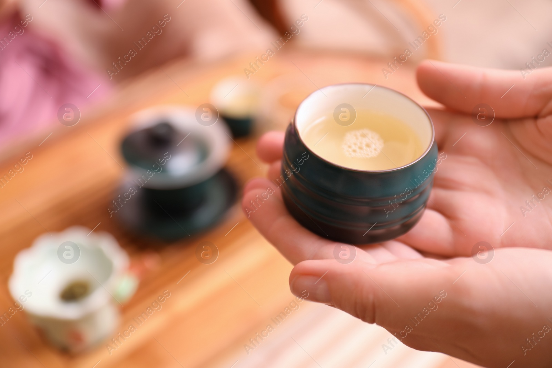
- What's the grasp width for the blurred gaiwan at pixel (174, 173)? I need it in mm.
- Approx. 83 millimetres.
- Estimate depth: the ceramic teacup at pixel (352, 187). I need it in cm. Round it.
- Approx. 25 centimetres.
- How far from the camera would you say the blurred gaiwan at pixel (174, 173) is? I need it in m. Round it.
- Approx. 0.37 metres.
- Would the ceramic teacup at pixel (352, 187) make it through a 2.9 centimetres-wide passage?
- No.
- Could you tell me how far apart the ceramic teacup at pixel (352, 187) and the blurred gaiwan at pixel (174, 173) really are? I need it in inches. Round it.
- Approx. 6 inches.
